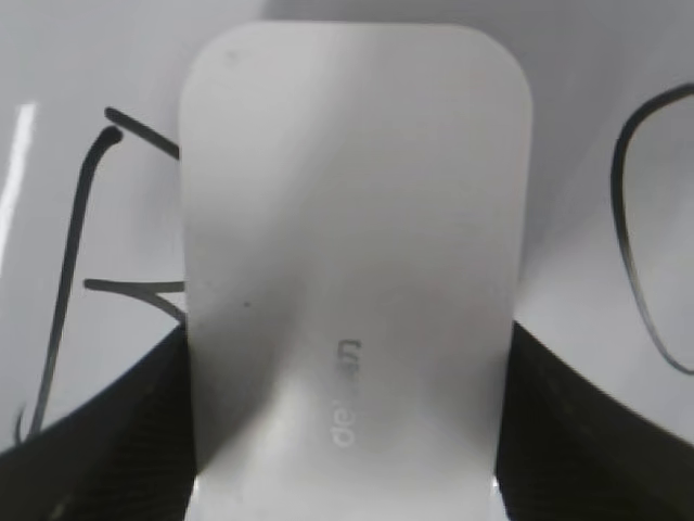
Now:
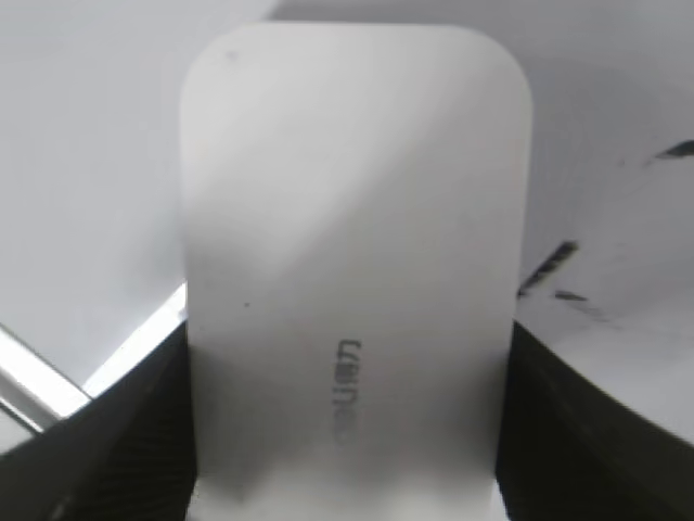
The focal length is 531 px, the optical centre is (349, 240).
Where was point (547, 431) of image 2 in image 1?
on the gripper
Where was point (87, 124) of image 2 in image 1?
out of view
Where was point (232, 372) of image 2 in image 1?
moved
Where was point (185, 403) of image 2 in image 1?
on the gripper
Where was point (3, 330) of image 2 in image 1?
out of view
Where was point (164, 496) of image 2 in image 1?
on the gripper
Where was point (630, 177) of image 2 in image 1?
[111, 179]
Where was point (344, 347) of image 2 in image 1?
moved
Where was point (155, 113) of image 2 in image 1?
out of view
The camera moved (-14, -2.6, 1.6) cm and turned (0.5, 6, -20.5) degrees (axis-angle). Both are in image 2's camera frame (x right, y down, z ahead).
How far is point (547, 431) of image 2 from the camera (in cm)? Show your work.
Match in image 1: it moves with the camera, so can't triangulate
Estimated depth ≈ 8.5 cm
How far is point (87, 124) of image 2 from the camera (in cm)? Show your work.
Match in image 1: out of view, so can't triangulate
Estimated depth ≈ 13.1 cm
